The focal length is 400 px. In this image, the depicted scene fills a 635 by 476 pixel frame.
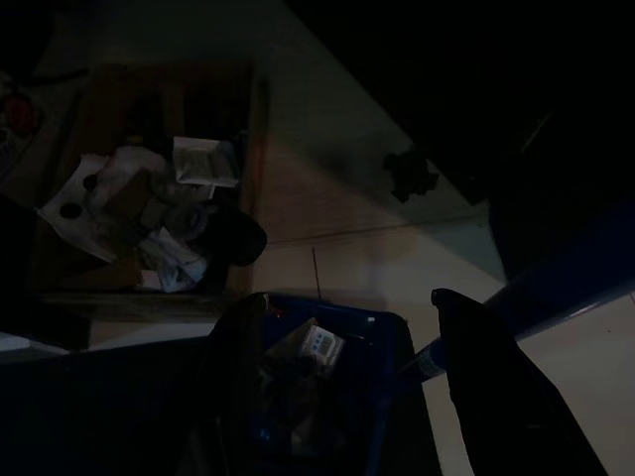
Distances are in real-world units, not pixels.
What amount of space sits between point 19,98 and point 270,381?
0.80 meters

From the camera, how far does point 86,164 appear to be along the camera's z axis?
67.4 centimetres

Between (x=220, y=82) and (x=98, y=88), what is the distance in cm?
22.8

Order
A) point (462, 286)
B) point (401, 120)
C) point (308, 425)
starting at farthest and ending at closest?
point (401, 120)
point (462, 286)
point (308, 425)

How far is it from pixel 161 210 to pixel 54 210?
0.17 m

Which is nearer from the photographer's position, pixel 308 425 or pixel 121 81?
pixel 308 425

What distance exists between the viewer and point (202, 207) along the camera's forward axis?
0.61 meters

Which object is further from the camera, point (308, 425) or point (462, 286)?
point (462, 286)

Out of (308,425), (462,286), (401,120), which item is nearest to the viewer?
(308,425)

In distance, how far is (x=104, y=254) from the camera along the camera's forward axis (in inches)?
24.11

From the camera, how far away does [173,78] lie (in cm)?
76.8

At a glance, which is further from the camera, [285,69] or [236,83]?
[285,69]

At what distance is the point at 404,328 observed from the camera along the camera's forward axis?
718 millimetres

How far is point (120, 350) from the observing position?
2.391 ft

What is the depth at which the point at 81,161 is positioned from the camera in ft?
2.20

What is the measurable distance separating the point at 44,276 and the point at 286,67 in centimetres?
68.1

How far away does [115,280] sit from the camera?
598 mm

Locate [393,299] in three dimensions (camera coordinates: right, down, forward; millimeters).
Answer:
(145, 119, 742)

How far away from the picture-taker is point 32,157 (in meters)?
0.90

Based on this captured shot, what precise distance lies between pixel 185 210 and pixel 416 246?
1.426 ft

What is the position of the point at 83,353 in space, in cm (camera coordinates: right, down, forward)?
(-41.5, 21.4, 73.0)

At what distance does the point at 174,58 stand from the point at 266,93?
0.27 m

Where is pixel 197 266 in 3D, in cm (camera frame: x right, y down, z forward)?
(-17.1, 4.6, 59.7)
